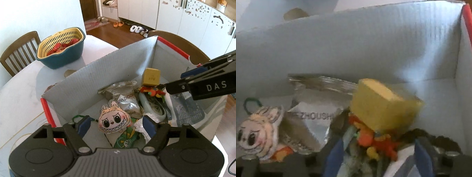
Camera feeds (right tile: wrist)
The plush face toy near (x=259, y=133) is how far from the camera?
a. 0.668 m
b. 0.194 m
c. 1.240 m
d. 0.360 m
b.
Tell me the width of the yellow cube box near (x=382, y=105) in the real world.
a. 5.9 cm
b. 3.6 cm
b.
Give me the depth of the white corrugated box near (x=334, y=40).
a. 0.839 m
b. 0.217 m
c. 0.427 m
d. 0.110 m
b.
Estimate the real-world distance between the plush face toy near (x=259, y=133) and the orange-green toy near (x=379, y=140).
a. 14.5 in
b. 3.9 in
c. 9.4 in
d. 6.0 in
b.
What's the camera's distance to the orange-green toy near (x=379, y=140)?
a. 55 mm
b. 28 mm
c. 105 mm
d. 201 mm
d.
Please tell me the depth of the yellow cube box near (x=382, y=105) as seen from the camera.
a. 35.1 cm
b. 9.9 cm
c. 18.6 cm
c.
